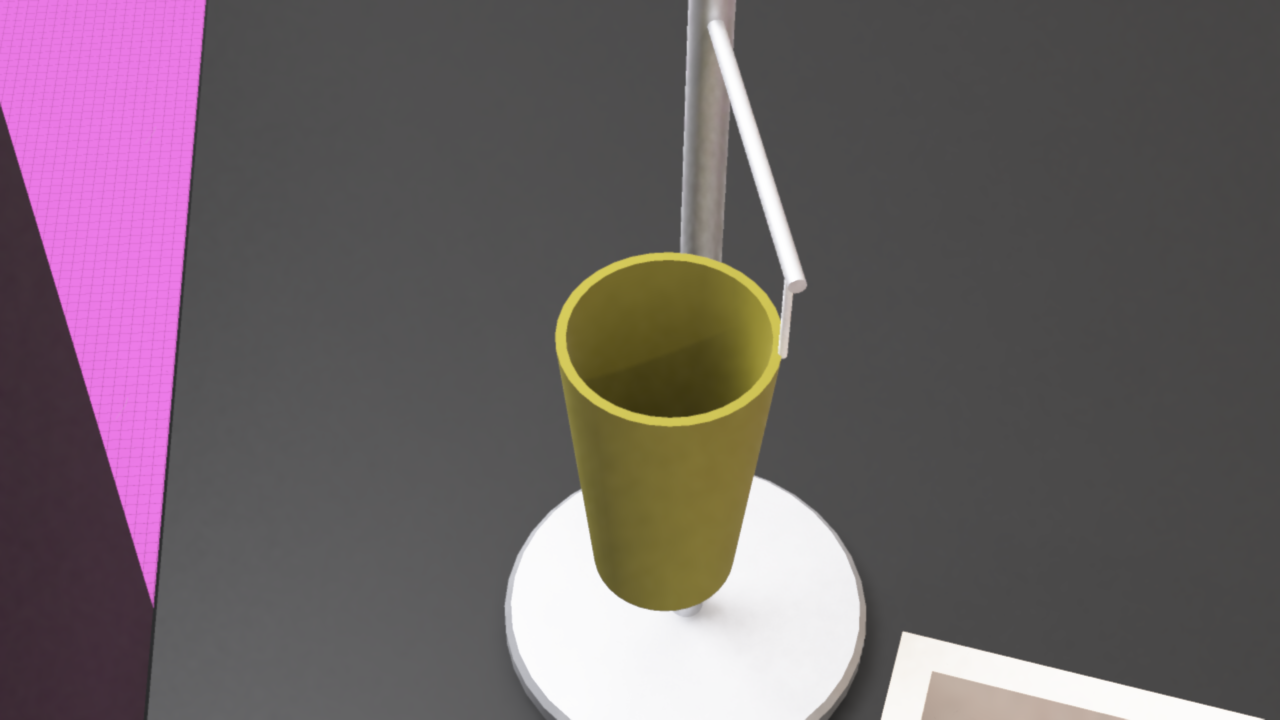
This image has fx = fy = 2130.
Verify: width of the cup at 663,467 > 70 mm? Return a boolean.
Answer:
False
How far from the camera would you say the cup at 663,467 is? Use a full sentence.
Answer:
The cup at 663,467 sits 608 mm from the camera.
